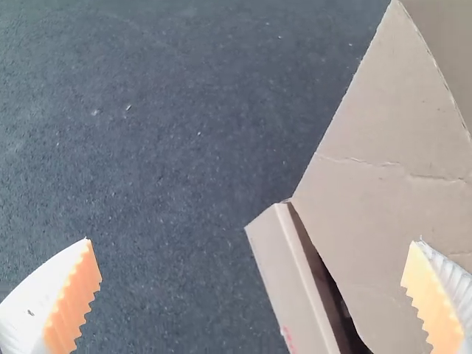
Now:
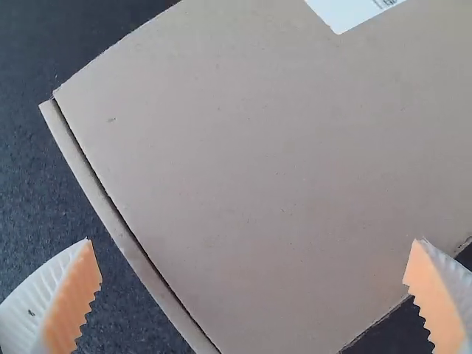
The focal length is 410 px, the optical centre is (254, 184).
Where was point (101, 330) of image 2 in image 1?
out of view
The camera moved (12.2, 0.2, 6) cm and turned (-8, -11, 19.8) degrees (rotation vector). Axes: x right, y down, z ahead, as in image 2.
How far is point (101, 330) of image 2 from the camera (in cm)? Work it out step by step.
Same point in image 1: out of view, so can't triangulate
Depth by eye ≈ 19.7 cm
